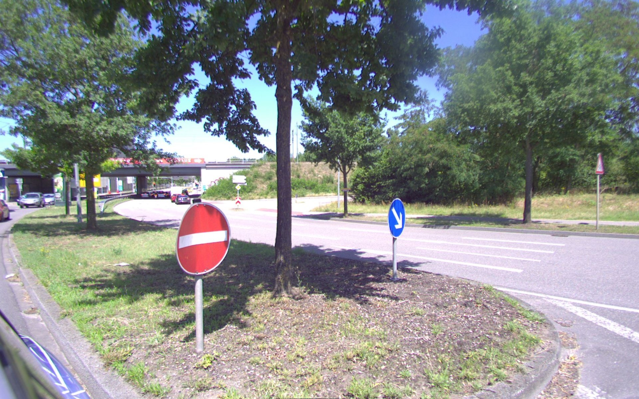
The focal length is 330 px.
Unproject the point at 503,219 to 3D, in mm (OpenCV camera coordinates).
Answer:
(9412, 1026, 16577)

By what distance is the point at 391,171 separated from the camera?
32.1m

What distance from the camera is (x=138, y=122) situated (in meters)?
10.8

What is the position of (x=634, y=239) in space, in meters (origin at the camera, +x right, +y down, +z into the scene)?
(9.95, 1.25, 10.33)

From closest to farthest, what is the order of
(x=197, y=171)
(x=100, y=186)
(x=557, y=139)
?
(x=557, y=139) → (x=100, y=186) → (x=197, y=171)

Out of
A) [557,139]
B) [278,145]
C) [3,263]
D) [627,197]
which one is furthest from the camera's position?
[627,197]

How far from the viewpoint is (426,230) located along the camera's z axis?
14.4 m

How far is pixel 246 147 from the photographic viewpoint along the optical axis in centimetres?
674

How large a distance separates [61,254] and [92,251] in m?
0.80

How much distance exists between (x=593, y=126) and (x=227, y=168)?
60.8 meters

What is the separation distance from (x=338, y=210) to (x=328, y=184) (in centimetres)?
3415

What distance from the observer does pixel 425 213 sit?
844 inches

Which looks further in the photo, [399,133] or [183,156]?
[399,133]

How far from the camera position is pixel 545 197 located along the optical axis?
74.0ft

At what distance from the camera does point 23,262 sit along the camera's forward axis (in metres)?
6.83

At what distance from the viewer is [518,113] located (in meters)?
13.1

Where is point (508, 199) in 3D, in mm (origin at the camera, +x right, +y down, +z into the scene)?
(14011, 99, 24065)

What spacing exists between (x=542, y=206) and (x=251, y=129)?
19.5 m

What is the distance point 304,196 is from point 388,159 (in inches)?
1114

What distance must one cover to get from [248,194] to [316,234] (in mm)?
45271

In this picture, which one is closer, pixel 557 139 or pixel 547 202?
pixel 557 139

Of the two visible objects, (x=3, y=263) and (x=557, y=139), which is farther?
(x=557, y=139)

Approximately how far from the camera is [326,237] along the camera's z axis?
11.9 m
